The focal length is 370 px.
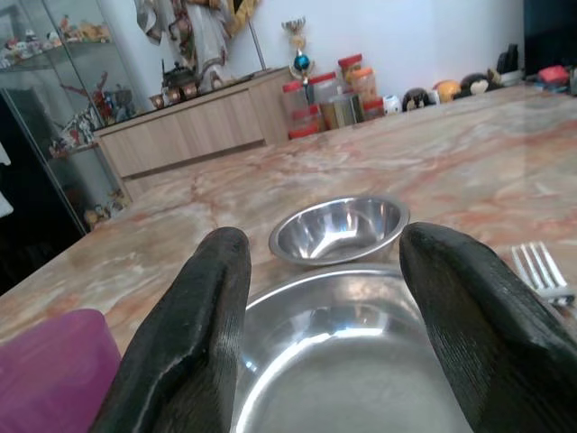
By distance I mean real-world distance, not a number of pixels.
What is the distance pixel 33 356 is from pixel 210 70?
1299 millimetres

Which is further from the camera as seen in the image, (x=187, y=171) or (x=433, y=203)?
(x=187, y=171)

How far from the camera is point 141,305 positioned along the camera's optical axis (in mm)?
385

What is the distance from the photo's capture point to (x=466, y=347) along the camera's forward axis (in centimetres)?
7.0

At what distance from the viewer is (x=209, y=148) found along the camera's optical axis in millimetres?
1153

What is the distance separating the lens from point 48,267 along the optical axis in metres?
0.599

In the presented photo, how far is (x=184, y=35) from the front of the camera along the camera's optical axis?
1.307 m

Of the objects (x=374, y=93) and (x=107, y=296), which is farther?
(x=374, y=93)

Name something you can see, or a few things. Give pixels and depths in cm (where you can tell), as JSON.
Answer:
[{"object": "purple cup", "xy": [55, 372]}, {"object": "large steel plate", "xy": [361, 351], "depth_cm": 23.7}, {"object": "small steel bowl", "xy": [340, 227], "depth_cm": 36.1}, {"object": "fork", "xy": [540, 269], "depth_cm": 26.1}]

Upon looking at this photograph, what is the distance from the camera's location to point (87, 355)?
186 mm

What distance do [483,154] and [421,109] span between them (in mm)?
388

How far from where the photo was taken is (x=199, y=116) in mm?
1113

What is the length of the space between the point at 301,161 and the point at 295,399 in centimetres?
55.7

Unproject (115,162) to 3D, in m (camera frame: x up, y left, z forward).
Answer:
(0.174, 0.591, 1.244)

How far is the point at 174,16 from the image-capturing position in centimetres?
128.3

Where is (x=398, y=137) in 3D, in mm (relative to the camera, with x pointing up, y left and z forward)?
(145, -213, 690)

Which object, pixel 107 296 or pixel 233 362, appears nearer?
pixel 233 362

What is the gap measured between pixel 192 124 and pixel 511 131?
0.876 metres
